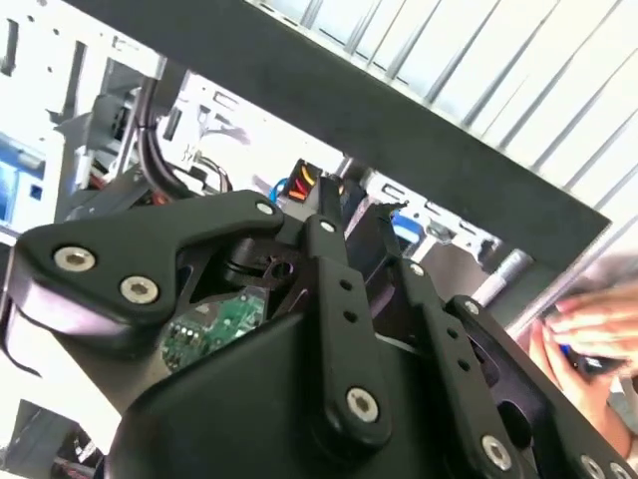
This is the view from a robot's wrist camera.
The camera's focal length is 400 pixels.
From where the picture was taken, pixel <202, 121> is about 29.6 cm away.
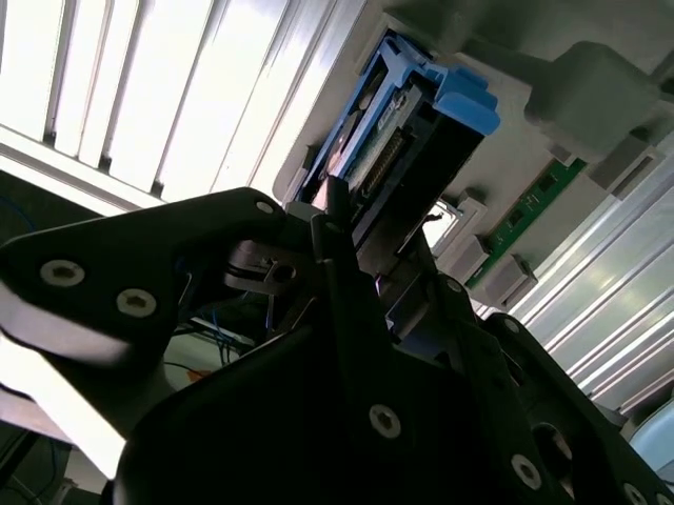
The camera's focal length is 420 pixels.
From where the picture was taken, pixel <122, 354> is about 6.4 cm away.
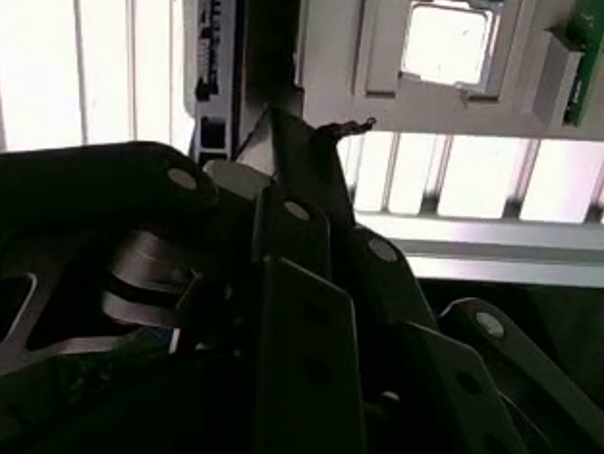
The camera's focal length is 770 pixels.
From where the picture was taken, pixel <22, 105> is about 32.6 cm away.
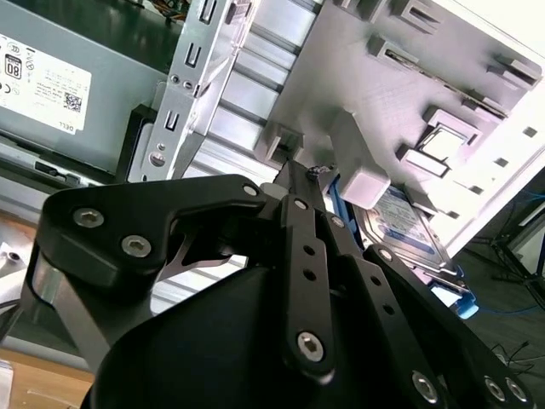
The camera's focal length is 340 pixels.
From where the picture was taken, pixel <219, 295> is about 7.6 cm away.
